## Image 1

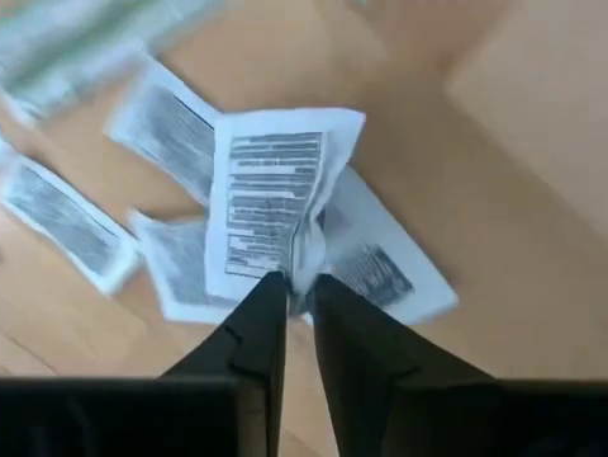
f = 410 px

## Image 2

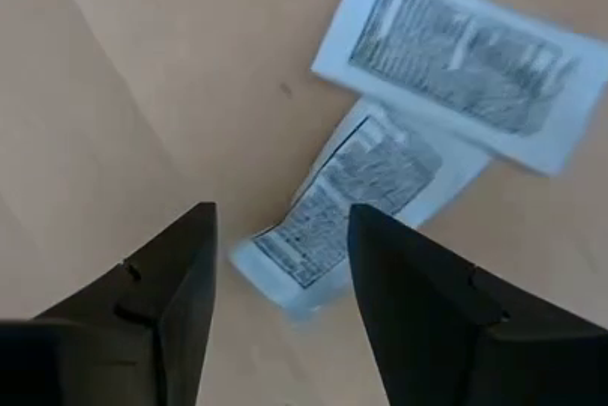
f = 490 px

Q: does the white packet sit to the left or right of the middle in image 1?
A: left
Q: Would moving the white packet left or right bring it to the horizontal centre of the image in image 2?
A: left
